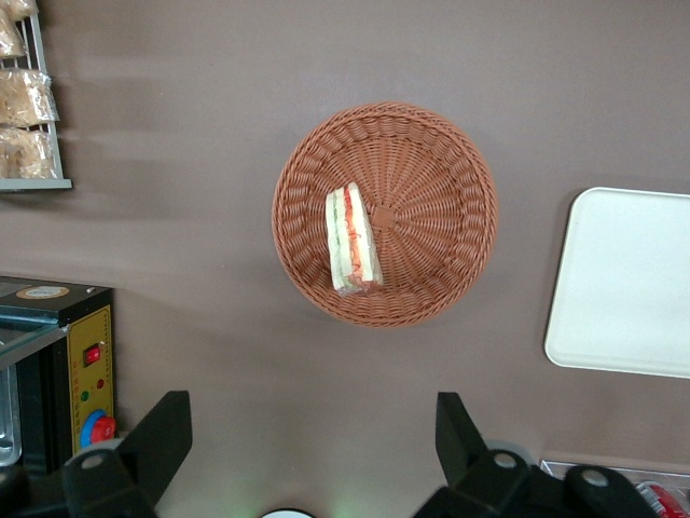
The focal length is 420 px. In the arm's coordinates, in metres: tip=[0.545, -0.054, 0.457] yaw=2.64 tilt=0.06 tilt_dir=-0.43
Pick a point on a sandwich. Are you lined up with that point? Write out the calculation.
Sandwich: pixel (356, 267)
Spot straight below the gripper: (352, 260)
Gap right in the image ~ 0.004 m
Gap up in the image ~ -0.008 m
Image right, in the arm's axes = (cos(yaw), sin(yaw)) = (cos(2.64), sin(2.64)) = (-0.877, 0.481)
Image up, in the arm's axes = (-sin(yaw), cos(yaw)) = (-0.481, -0.877)
Move = gap right * image right + gap up * image up = 0.004 * (-0.877, 0.481) + (-0.008) * (-0.481, -0.877) = (0.000, 0.009) m
Goal = tip + move = (0.545, -0.054) + (0.000, 0.009) = (0.545, -0.045) m
Length of the move = sqrt(0.000**2 + 0.009**2) = 0.009 m
Lined up (within 0.02 m)? 0.009 < 0.02, so yes
